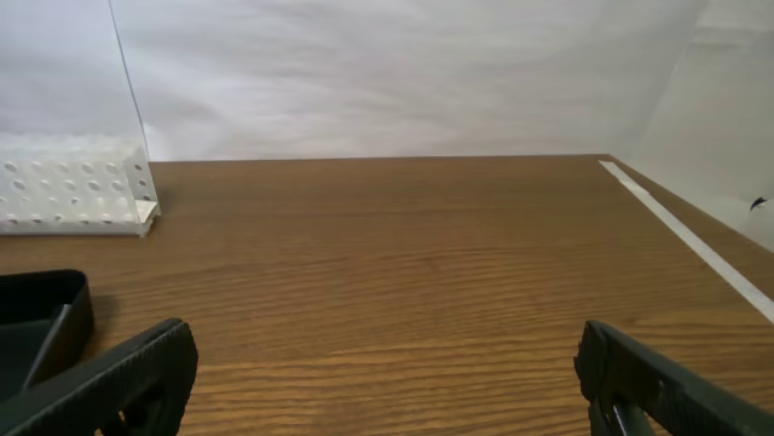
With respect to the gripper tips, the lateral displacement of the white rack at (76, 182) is 32.8 centimeters to the left.
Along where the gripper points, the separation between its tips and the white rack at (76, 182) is 26.0 centimeters.
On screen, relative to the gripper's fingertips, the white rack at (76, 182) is higher.
